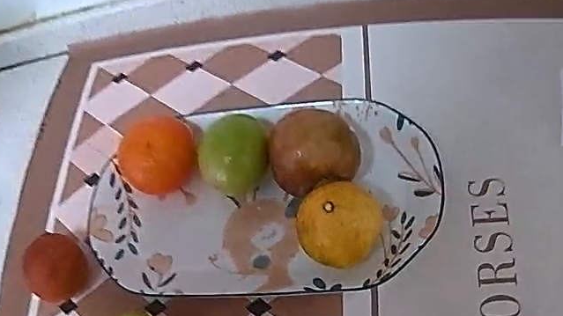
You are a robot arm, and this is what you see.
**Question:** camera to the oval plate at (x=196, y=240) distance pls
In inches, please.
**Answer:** 16.3 inches.

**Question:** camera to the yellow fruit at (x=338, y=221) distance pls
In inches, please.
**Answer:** 13.5 inches.

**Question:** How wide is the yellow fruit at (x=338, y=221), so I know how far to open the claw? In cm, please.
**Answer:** 5.4 centimeters.

